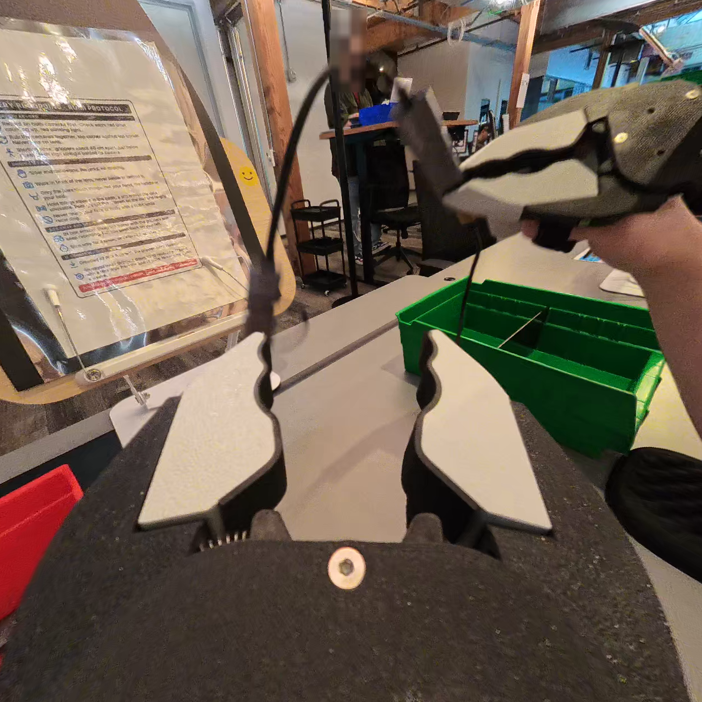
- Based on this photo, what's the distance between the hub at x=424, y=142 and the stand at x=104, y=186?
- 33.0 centimetres
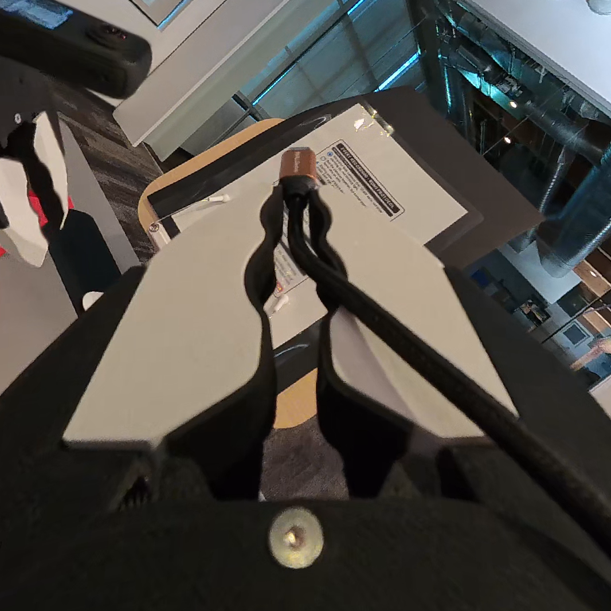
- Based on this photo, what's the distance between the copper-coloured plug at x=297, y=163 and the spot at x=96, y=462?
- 10.3 centimetres
